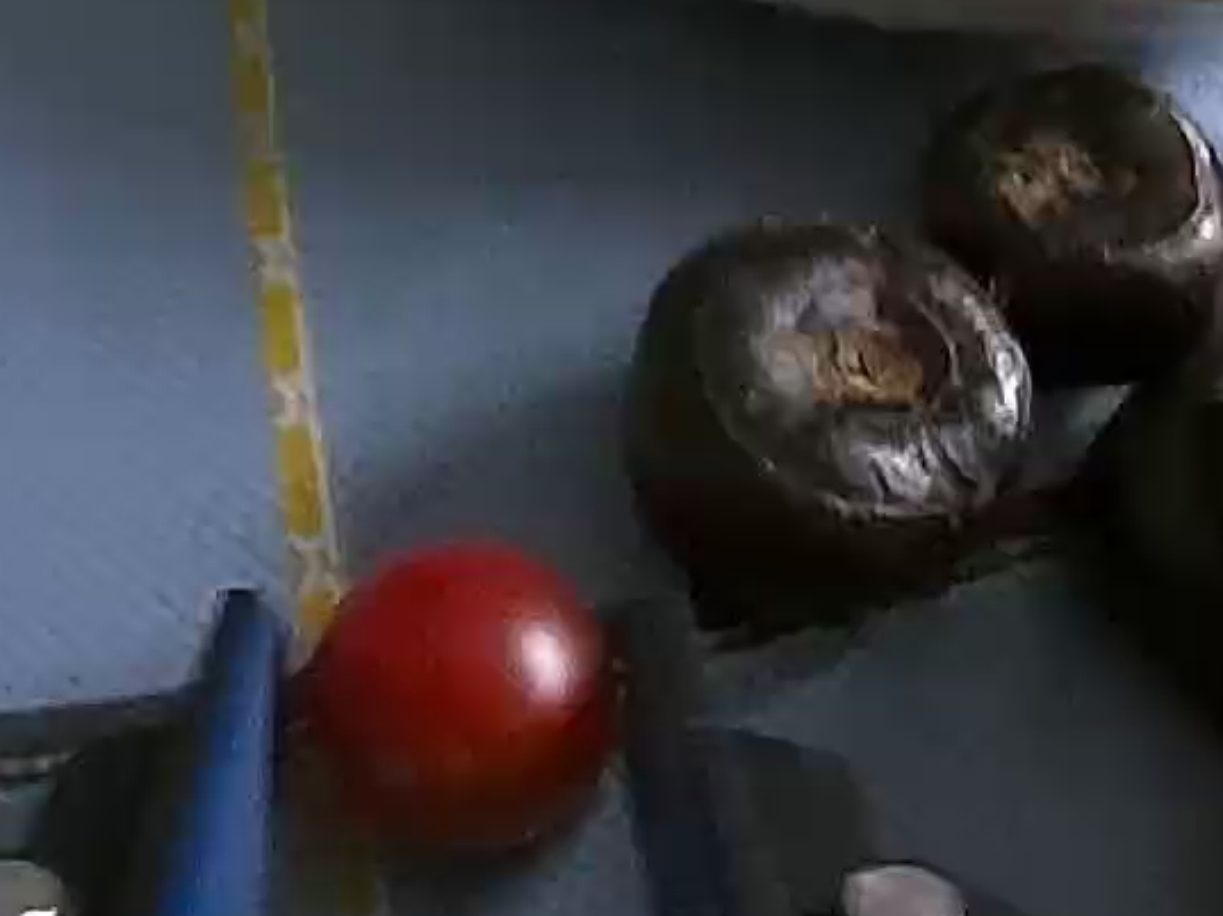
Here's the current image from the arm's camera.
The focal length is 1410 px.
(1) How wide does the hand have to open to take the small red tomato at [454, 696]?
Solution: 2.5cm
(2) I'd like the distance from the camera to the small red tomato at [454, 696].
Solution: 10.9cm
